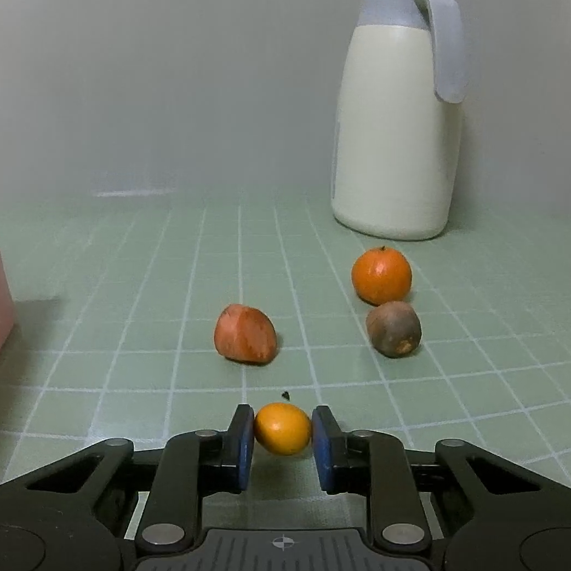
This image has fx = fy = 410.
Prompt: Suppose someone insists the cream jug is not closer to the camera than the small orange fruit at pixel (283, 428). Are they right or wrong?
Response: right

Prompt: If the robot was trying to centre the cream jug, did its aim overshoot to the right?
Response: no

Prompt: Picture this frame reflected across its vertical center line. On which side of the cream jug, right or left, does the small orange fruit at pixel (283, 428) land?
Response: right

Prompt: If I tell a helper to swap the small orange fruit at pixel (283, 428) with the brown fruit at pixel (394, 328), in which direction would they carry the small orange fruit at pixel (283, 428) across the image, right or left?
Response: right

Prompt: Suppose a robot drags the brown fruit at pixel (394, 328) a little to the right. Relative to the image, is that toward the centre or away from the centre?
Response: away from the centre

Prompt: Ranking the objects by how close they appear to the image's bottom edge, closest first, does the cream jug rank above the small orange fruit at pixel (283, 428)?
Response: no

